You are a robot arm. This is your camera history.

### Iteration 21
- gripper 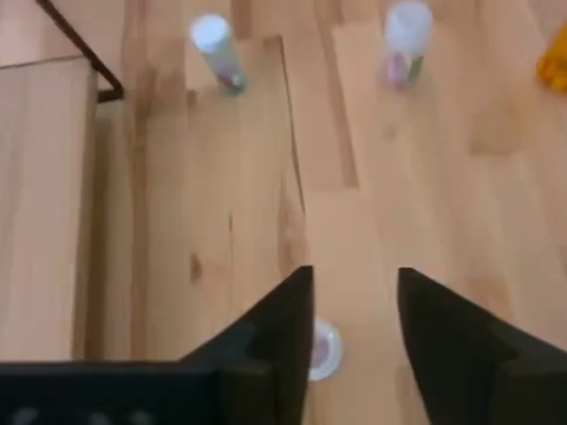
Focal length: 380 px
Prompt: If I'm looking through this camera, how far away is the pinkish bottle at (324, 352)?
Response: 25.4 cm.


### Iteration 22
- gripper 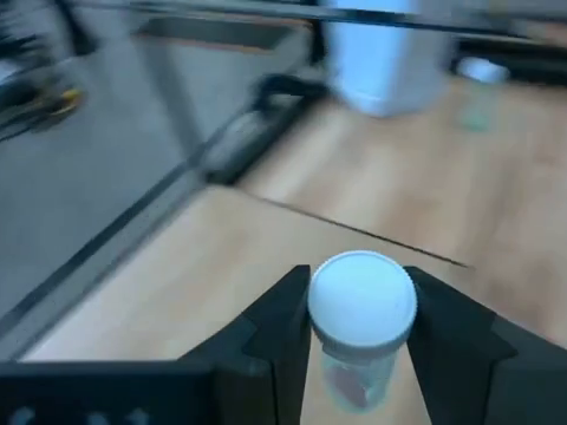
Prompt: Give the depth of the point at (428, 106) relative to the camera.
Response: 41.2 cm.


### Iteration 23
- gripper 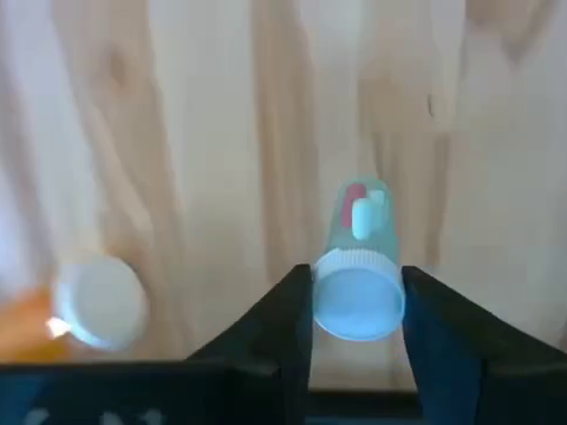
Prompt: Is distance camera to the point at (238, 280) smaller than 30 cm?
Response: Yes.

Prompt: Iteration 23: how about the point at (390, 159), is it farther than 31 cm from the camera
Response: No.

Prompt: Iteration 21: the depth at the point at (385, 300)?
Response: 25.9 cm.


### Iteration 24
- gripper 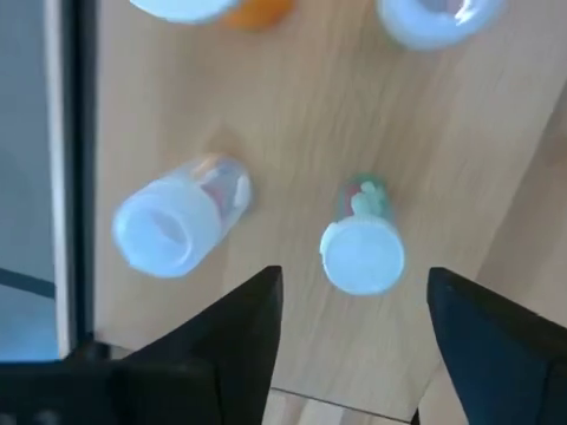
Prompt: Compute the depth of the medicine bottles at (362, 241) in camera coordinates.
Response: 11.9 cm.

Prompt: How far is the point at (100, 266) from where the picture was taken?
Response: 22.1 cm.

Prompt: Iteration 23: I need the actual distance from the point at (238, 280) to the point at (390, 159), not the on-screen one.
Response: 10.4 cm.

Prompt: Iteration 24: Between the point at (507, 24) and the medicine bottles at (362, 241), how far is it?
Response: 10.5 cm.

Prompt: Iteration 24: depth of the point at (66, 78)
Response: 21.3 cm.

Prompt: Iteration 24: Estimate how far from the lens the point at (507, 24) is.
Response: 14.0 cm.

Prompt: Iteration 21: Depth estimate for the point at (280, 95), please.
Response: 32.3 cm.

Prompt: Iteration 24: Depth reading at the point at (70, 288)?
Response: 26.6 cm.

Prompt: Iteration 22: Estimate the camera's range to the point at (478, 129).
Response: 37.3 cm.

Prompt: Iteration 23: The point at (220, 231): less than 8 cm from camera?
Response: No.

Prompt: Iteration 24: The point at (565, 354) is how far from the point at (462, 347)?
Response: 2.7 cm.

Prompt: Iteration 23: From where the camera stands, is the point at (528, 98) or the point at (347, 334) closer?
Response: The point at (347, 334).

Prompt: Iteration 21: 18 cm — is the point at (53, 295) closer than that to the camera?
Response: No.

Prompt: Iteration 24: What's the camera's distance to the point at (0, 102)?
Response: 120.7 cm.

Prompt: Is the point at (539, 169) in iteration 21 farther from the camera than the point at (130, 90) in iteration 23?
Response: Yes.

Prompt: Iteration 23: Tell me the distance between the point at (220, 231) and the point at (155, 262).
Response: 4.1 cm.

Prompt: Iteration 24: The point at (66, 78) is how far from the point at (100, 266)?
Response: 10.1 cm.

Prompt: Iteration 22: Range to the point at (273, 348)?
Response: 6.2 cm.

